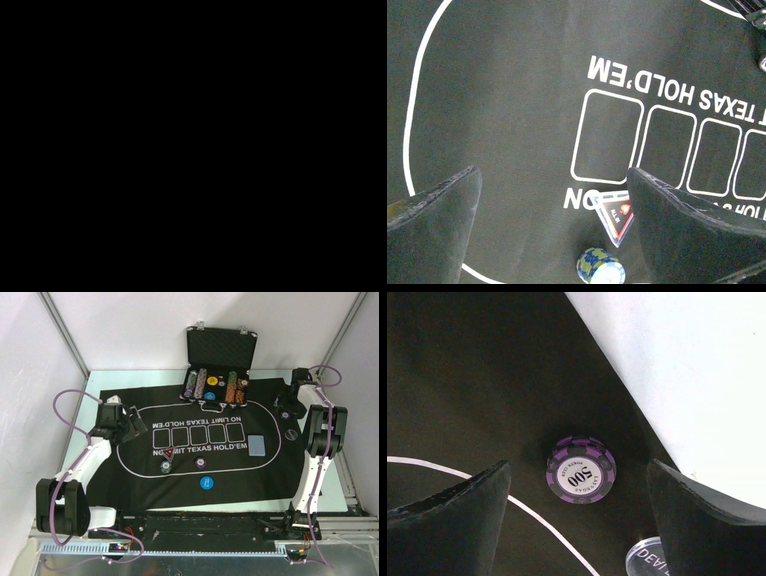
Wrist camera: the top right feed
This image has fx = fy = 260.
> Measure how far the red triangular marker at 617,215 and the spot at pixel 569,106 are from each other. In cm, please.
12.8
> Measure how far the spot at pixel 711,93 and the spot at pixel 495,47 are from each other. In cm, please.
25.5
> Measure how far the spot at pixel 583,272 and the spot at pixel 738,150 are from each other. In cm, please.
25.4
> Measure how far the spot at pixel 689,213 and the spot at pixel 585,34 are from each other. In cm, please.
20.9
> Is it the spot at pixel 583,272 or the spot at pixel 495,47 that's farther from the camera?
spot at pixel 583,272
